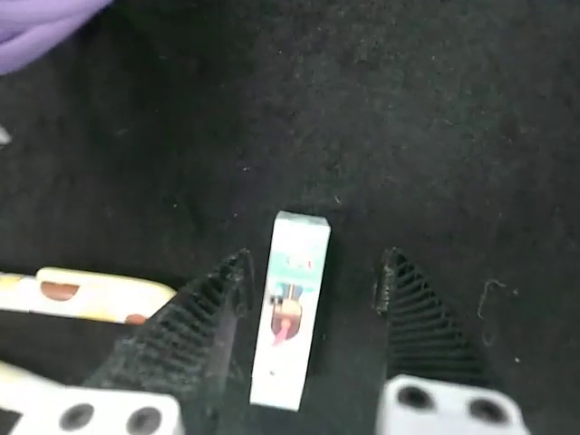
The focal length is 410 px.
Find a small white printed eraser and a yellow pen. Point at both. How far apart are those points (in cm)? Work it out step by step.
Small white printed eraser: pixel (290, 307), depth: about 13.4 cm
Yellow pen: pixel (90, 294), depth: about 14.1 cm
Difference in the image plane: about 6.9 cm
Depth difference = 14.1 - 13.4 = 0.7 cm
Distance = sqrt(difference in the image plane^2 + depth difference^2) = sqrt(6.9^2 + 0.7^2) = 6.9 cm
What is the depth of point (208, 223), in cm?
14.2
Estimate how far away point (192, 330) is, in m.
0.100
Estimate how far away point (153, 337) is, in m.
0.096
